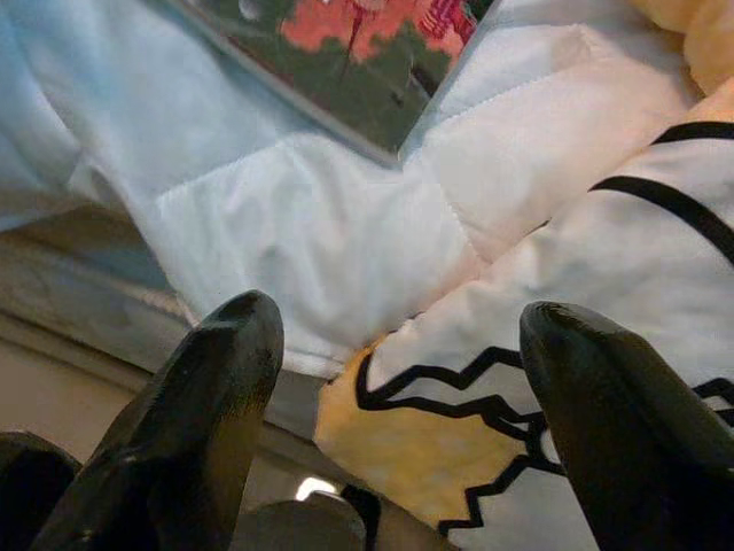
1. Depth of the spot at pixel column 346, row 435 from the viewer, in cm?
19.7 cm
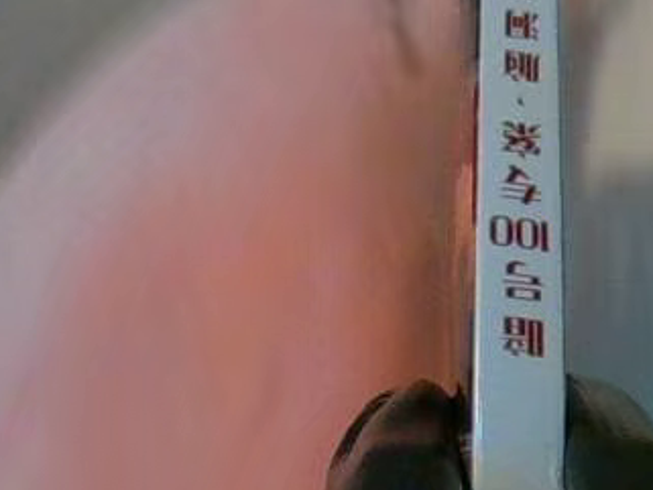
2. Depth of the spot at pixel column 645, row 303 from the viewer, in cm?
24.6 cm
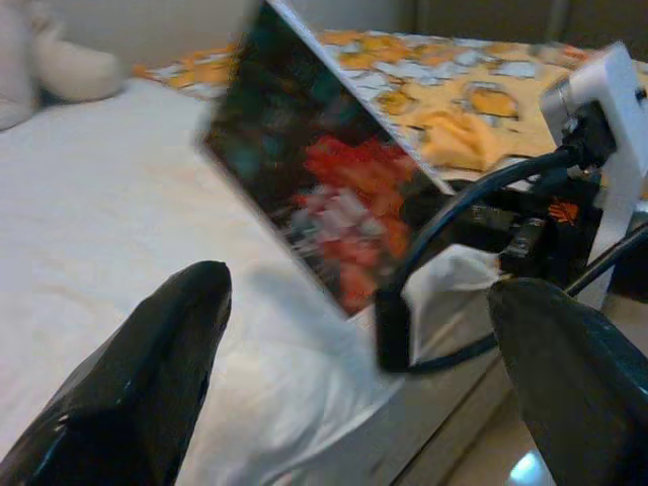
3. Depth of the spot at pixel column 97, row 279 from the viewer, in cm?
50.8 cm
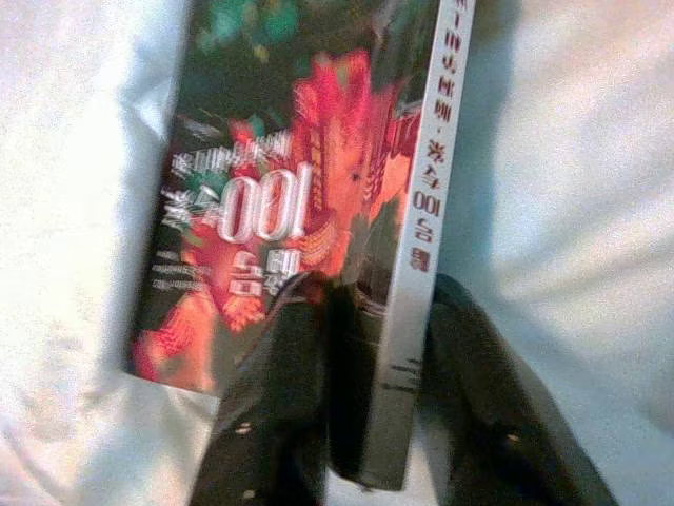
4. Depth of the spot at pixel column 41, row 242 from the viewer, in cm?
24.4 cm
